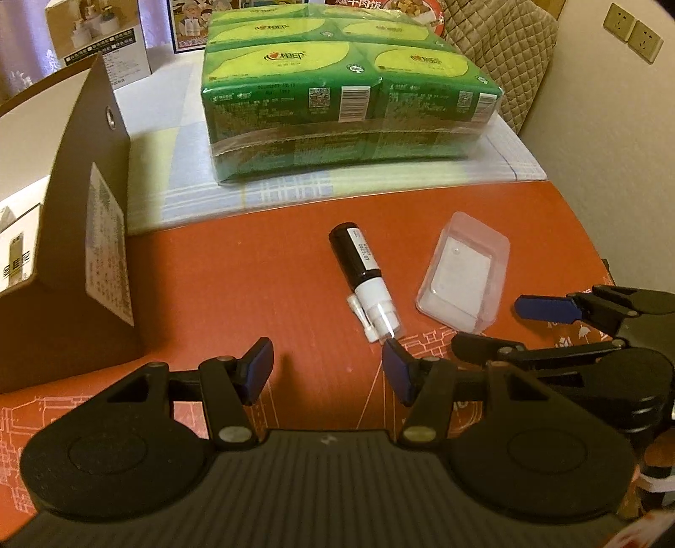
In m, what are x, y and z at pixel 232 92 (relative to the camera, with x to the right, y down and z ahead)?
(-0.066, -0.122, 0.188)

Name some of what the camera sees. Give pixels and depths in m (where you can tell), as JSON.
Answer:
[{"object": "small black-and-white spray bottle", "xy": [364, 276], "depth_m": 0.210}, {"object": "clear plastic case", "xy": [464, 276]}, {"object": "brown cardboard box", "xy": [80, 269], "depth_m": 0.127}]

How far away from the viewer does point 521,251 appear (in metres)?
0.262

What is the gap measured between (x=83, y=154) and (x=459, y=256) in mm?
295

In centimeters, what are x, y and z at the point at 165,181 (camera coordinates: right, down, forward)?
(-15.2, -8.1, 25.9)

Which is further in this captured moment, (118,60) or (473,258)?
(118,60)

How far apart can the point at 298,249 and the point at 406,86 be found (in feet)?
0.516

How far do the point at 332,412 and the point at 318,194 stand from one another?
0.175 m

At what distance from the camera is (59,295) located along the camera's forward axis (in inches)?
3.96

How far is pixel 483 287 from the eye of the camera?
236mm

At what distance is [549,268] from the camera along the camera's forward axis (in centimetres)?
25.6

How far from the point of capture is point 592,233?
63.6 cm

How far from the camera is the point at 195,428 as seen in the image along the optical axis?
0.167 m

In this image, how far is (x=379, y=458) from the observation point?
0.053 meters

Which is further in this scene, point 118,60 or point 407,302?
point 118,60

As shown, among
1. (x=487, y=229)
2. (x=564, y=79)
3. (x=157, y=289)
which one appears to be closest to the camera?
(x=157, y=289)

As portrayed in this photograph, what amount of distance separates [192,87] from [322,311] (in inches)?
13.59

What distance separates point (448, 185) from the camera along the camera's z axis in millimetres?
293
